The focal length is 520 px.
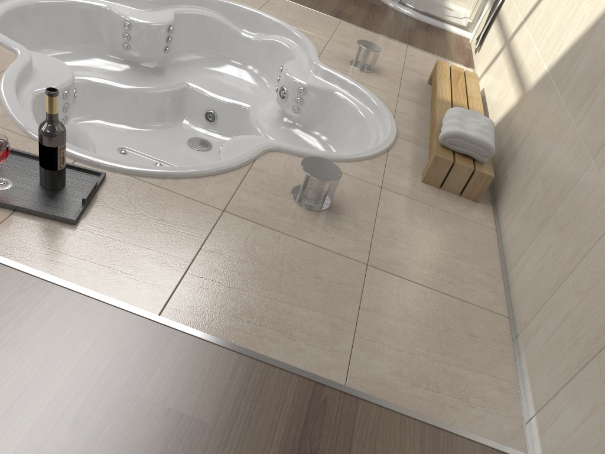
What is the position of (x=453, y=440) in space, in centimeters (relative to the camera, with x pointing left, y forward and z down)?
(-37, 128, 52)

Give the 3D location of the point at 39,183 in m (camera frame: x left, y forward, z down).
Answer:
(0.77, 1.54, -0.13)

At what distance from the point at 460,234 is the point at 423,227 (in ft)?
0.51

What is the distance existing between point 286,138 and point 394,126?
0.71 m

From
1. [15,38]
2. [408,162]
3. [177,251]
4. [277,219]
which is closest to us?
[177,251]

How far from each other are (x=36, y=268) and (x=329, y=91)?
75.7 inches

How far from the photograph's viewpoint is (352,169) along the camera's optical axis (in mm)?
2147

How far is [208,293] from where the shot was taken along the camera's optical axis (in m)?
1.42

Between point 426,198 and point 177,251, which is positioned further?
point 426,198

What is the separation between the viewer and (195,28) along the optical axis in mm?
3234

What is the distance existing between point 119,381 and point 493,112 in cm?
242

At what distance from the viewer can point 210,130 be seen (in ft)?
10.7

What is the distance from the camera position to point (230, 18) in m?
3.31

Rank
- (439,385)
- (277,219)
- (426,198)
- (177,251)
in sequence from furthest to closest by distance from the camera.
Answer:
(426,198) > (277,219) > (177,251) > (439,385)

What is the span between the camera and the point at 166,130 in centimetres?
316

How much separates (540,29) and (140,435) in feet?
8.29

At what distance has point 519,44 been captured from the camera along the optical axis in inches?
111

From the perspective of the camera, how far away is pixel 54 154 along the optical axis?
1.46m

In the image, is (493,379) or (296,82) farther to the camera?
(296,82)

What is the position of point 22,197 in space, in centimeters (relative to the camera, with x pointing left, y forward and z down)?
(79, 148, -8)

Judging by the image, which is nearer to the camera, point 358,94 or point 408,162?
point 408,162

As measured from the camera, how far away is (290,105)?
291 cm

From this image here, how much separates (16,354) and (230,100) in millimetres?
2307
